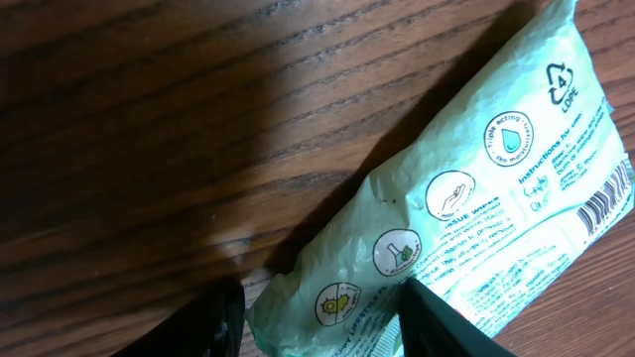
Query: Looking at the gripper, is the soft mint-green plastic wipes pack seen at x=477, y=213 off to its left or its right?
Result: right
